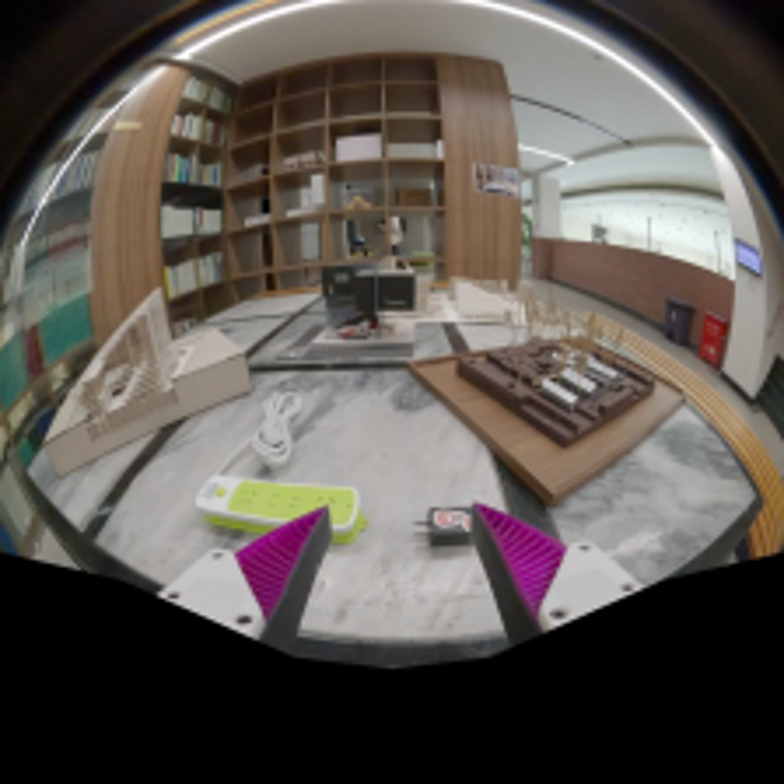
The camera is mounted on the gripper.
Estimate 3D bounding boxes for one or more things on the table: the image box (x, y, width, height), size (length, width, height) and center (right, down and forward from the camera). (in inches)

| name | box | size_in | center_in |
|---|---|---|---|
| green power strip | [196, 476, 172, 66] | [7.9, 2.4, 1.3] | [-5.0, 5.2, 12.0] |

